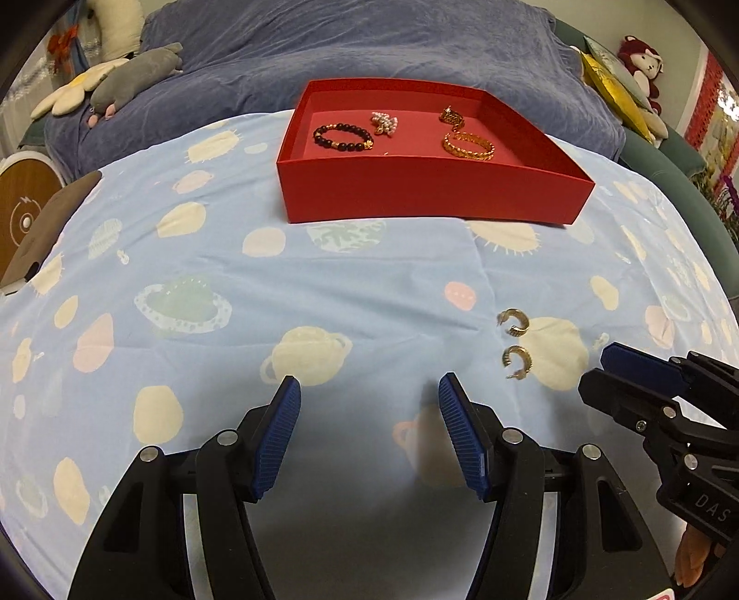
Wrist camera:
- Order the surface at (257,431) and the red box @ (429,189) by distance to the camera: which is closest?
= surface at (257,431)
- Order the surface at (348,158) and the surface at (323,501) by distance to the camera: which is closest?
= surface at (323,501)
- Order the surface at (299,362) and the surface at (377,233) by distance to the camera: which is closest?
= surface at (299,362)
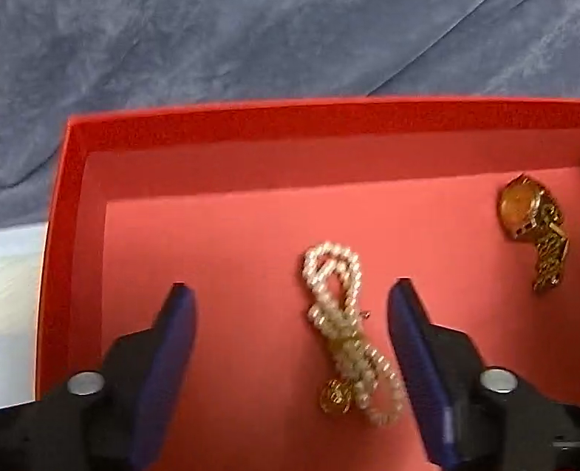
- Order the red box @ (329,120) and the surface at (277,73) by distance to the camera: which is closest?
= red box @ (329,120)
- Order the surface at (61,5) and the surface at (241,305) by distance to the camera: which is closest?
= surface at (241,305)
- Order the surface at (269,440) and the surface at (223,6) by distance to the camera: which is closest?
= surface at (269,440)
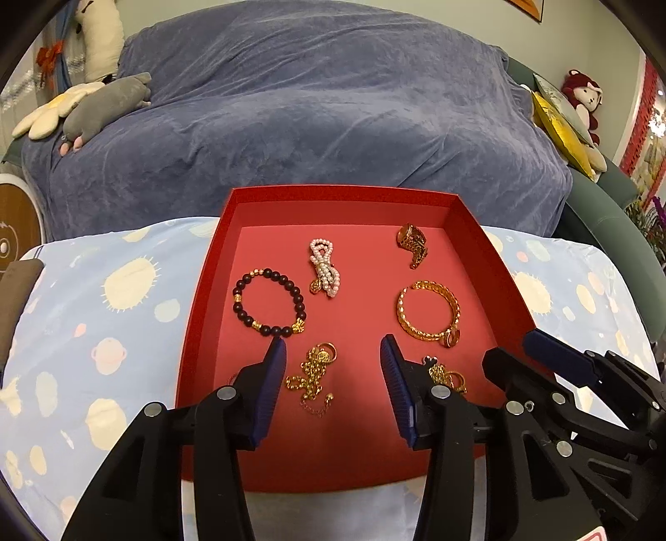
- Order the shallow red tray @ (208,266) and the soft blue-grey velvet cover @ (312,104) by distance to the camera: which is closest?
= shallow red tray
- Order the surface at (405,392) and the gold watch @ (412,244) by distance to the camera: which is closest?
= surface at (405,392)
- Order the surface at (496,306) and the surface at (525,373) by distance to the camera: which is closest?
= surface at (525,373)
